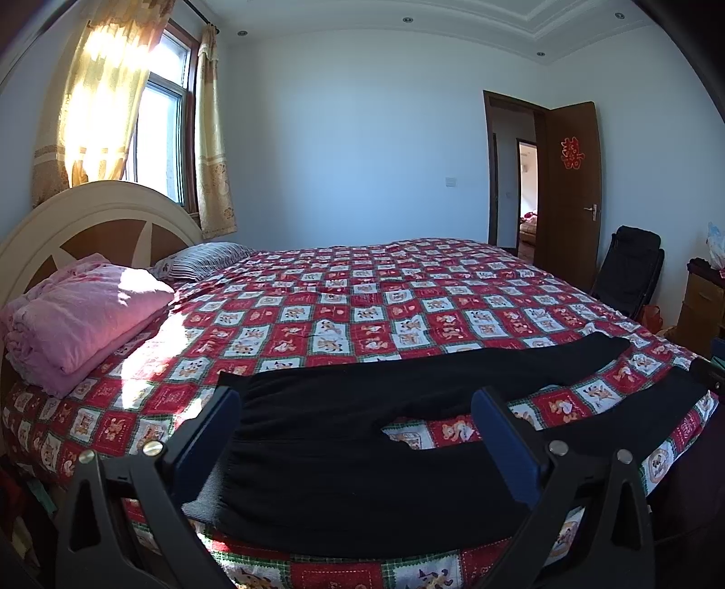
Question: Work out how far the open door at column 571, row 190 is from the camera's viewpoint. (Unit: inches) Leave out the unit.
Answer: 74.9

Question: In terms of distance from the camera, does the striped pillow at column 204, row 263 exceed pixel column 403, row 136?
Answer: No.

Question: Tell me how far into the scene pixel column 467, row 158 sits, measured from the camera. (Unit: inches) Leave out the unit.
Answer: 85.9

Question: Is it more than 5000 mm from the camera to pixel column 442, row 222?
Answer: No.

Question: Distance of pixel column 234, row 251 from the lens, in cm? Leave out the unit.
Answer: 142.8

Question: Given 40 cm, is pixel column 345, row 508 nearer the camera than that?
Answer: Yes.

